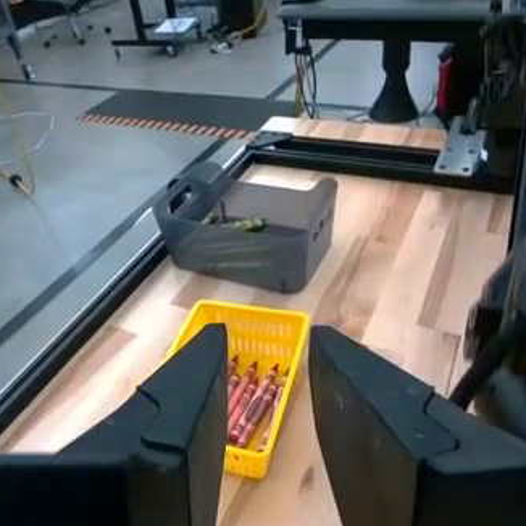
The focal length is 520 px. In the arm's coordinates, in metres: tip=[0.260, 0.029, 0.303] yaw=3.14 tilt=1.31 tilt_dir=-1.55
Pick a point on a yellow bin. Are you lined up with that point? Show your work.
Yellow bin: pixel (267, 329)
Where the gripper would land if lowered vertically: below the image
Offset right in the image: about 0.007 m
Offset up in the image: about 0.293 m
Image right, in the arm's axes = (cos(yaw), sin(yaw)) = (cos(3.14), sin(3.14)) = (-1.000, 0.002)
Image up, in the arm's axes = (-sin(yaw), cos(yaw)) = (-0.002, -1.000)
Move = offset right * image right + offset up * image up = 0.007 * (-1.000, 0.002) + 0.293 * (-0.002, -1.000) = (-0.008, -0.293) m
New position = tip + move = (0.260, 0.029) + (-0.008, -0.293) = (0.252, -0.264) m
Distance to move = sqrt((-0.008)^2 + (-0.293)^2) = 0.293 m
Lined up (within 0.02 m)? 0.293 >= 0.02, so no
